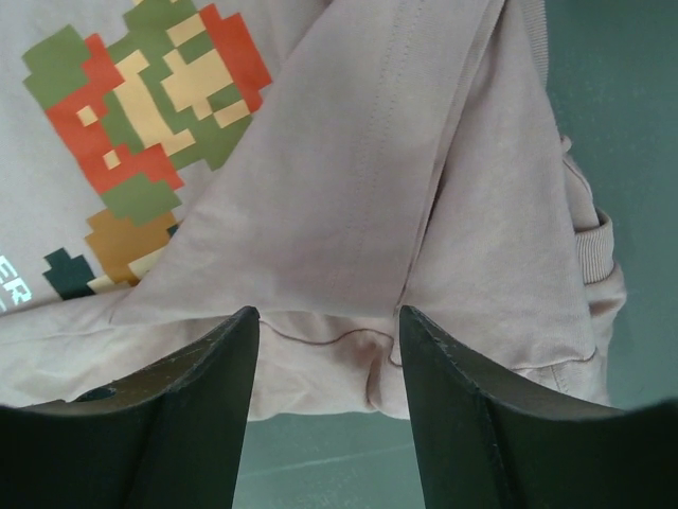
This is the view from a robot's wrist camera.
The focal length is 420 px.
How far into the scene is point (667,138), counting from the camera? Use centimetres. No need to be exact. 15 centimetres
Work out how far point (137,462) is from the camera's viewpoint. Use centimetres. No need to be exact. 6 centimetres
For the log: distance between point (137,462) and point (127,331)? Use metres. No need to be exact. 0.16 metres
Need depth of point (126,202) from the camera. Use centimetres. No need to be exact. 19 centimetres
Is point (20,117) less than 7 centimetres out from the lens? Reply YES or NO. NO
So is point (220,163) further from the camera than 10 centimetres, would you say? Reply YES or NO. YES
